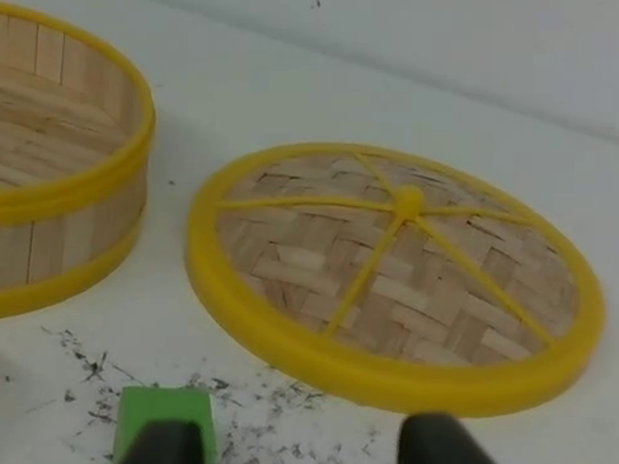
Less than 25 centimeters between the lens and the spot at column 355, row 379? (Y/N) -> N
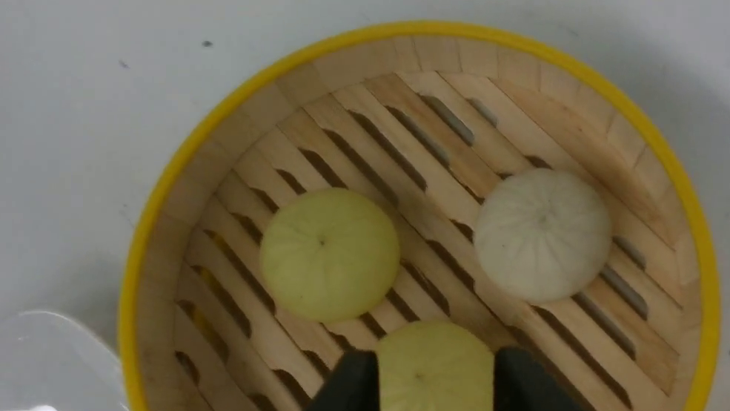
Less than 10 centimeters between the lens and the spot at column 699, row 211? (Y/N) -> N
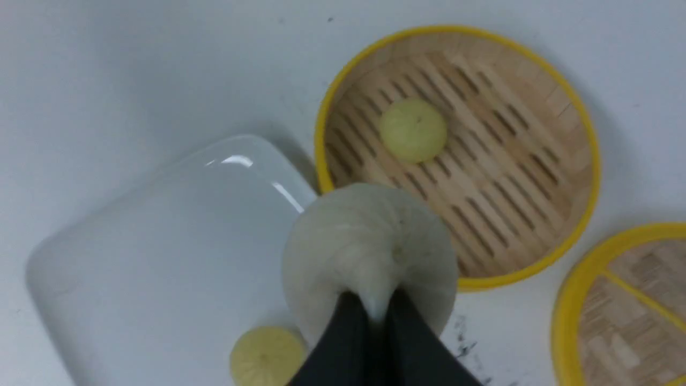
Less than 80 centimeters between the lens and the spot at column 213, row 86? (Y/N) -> Y
